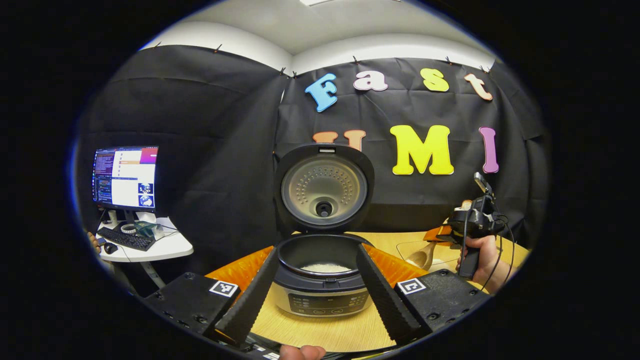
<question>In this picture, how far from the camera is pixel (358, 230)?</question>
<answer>around 0.776 meters</answer>
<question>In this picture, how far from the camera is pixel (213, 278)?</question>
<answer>around 0.068 meters</answer>
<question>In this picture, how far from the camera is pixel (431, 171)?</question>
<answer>around 0.614 meters</answer>
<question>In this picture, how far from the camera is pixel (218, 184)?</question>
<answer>around 0.729 meters</answer>
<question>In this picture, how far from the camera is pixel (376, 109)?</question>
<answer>around 0.747 meters</answer>
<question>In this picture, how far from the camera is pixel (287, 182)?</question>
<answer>around 0.327 meters</answer>
